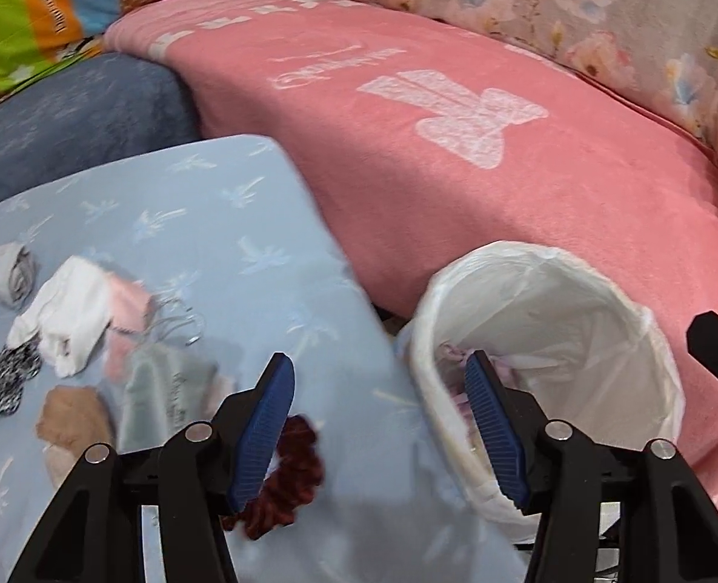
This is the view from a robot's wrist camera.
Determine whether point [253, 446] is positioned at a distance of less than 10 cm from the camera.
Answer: yes
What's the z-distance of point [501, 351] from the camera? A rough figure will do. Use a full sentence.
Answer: Looking through the camera, point [501, 351] is about 44 cm away.
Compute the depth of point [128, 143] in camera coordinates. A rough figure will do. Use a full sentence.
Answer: The z-distance from the camera to point [128, 143] is 56 cm.
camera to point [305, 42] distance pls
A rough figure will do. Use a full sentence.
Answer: Point [305, 42] is at a depth of 56 cm.
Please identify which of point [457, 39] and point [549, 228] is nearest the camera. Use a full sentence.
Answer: In the depth comparison of point [457, 39] and point [549, 228], the closer one is point [549, 228].
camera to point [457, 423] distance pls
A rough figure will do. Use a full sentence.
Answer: The distance from the camera to point [457, 423] is 23 cm.
